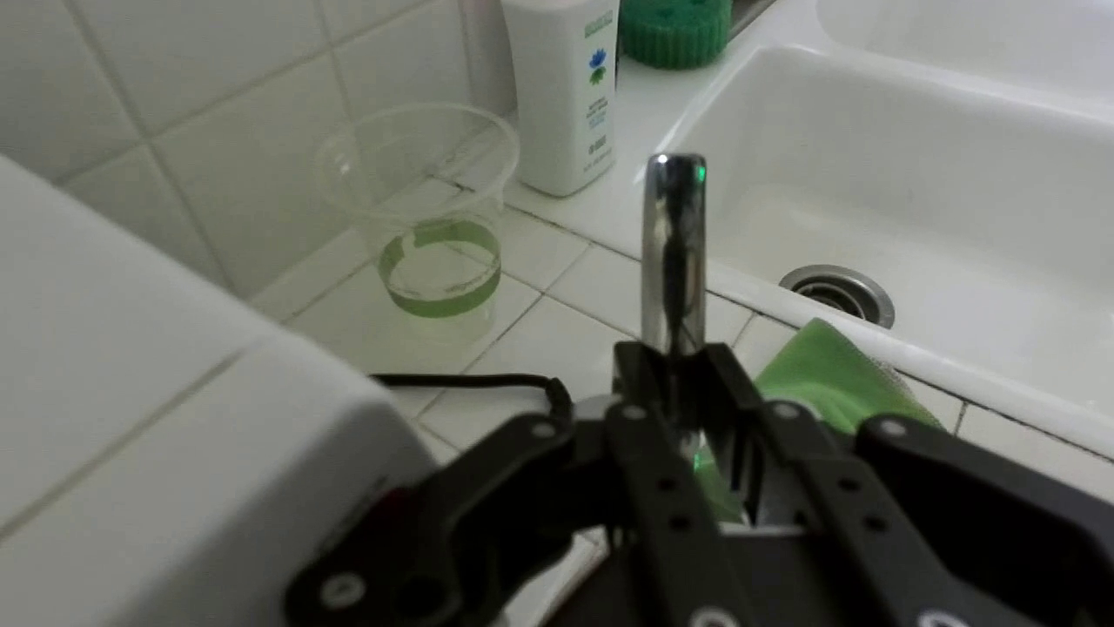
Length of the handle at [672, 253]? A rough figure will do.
52 millimeters

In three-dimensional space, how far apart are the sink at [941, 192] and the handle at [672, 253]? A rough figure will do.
624 millimeters

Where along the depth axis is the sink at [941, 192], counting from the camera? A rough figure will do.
657 millimeters

